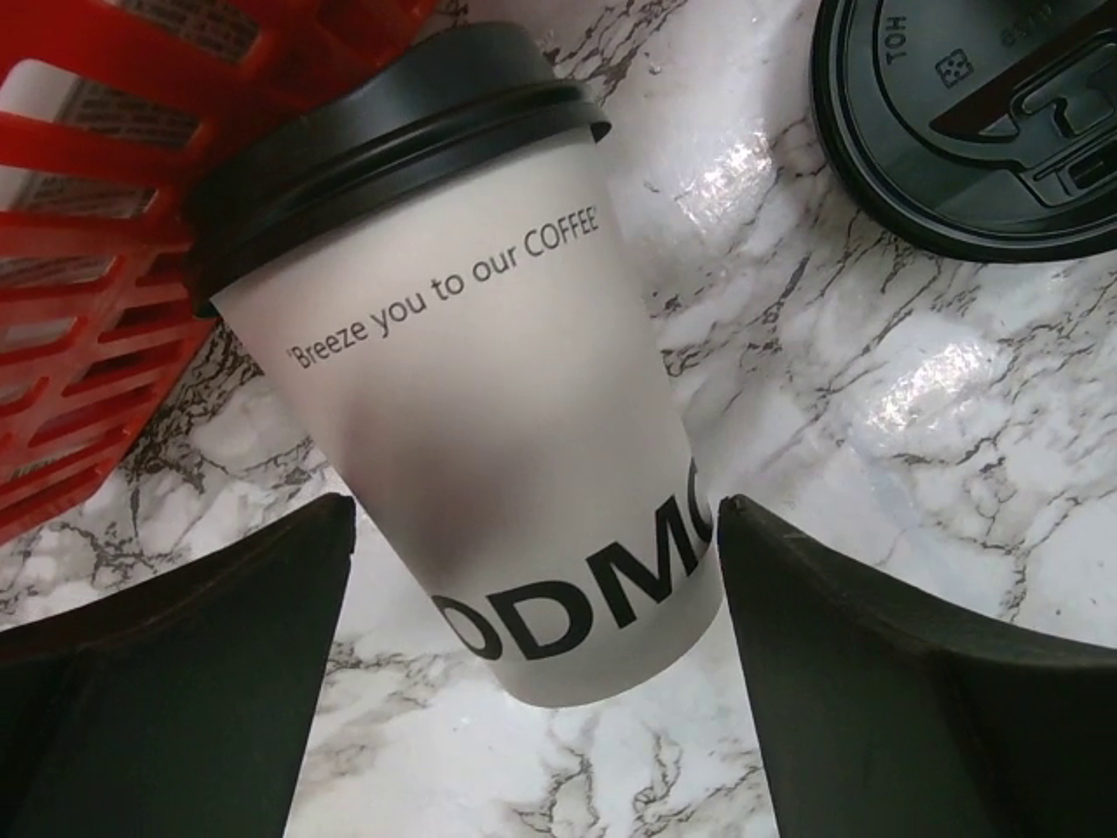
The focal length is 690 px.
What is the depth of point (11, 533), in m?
0.167
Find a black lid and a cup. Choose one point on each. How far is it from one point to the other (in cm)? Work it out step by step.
Black lid: at (475, 95), depth ≈ 10.4 cm
Cup: at (409, 254), depth ≈ 10.4 cm
Difference across the image ≈ 2.6 cm
Depth difference = 10.4 − 10.4 = 0.0 cm
Distance = √(difference across the image² + depth difference²) = √(2.6² + 0.0²) = 2.6 cm
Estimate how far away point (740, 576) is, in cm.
13.5
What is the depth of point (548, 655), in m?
0.139
